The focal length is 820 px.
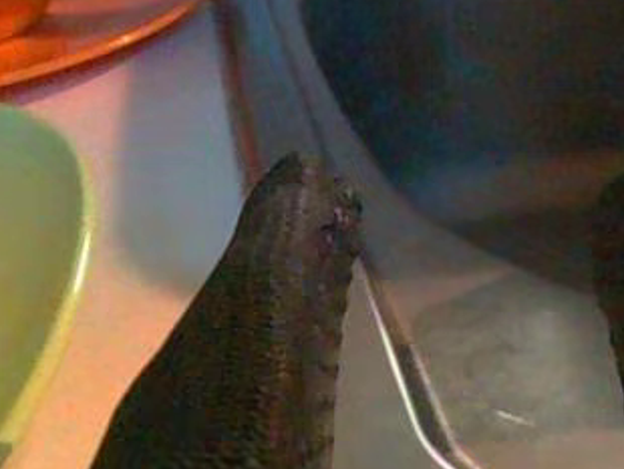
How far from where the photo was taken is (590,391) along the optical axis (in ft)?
0.473

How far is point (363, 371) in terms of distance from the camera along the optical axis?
0.151 m

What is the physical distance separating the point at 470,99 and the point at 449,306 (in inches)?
13.25

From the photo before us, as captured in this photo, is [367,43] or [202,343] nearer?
[202,343]

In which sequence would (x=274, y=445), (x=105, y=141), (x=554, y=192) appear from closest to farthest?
1. (x=274, y=445)
2. (x=105, y=141)
3. (x=554, y=192)

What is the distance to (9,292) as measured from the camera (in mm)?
171

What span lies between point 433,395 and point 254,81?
165 mm

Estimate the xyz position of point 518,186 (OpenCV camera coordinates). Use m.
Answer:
(0.132, -0.030, 0.507)

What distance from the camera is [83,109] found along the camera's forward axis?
0.269m

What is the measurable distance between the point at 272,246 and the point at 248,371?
17mm

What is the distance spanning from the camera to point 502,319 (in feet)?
0.534

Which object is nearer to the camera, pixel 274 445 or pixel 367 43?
pixel 274 445

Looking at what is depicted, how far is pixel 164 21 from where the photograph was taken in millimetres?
302

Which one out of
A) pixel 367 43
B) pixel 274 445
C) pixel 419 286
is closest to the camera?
pixel 274 445

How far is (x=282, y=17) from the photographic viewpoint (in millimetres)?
341

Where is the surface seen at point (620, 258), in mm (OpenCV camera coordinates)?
(34, 3, 86)

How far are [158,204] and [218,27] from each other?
13.4cm

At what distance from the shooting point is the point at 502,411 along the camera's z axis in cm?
14.1

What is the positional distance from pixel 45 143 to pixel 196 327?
0.141 m

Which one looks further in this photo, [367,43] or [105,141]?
[367,43]

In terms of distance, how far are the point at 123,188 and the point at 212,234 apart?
3.7 centimetres

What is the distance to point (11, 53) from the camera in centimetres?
30.0

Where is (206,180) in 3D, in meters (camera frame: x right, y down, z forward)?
(-0.029, -0.015, 0.227)
